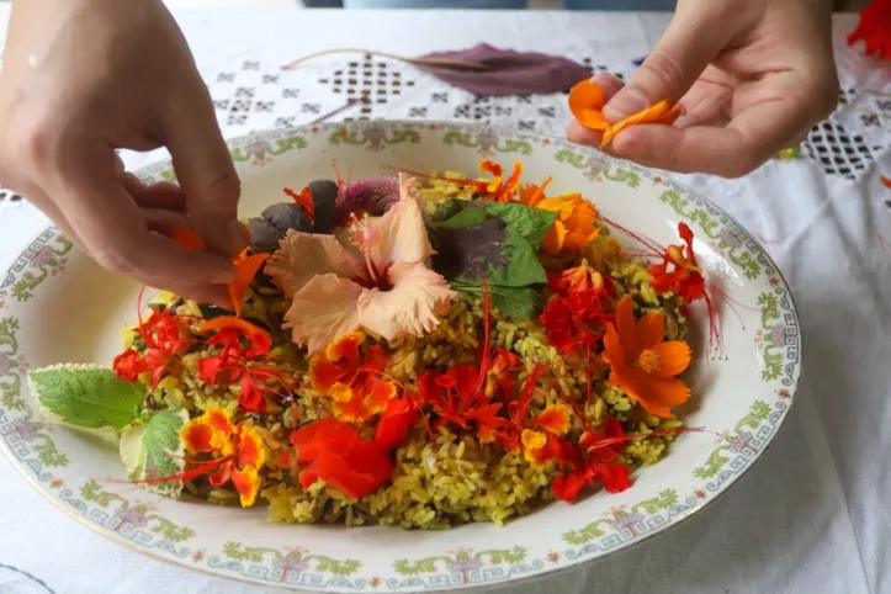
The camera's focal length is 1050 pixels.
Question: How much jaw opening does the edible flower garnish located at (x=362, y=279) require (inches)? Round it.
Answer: Maybe 3 in.

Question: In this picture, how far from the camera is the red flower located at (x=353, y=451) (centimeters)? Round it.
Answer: Approximately 44 cm.

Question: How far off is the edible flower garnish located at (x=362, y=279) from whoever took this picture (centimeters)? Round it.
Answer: 49 cm from the camera.

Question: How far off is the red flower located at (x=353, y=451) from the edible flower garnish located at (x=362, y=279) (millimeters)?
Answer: Around 90 mm, point to point.

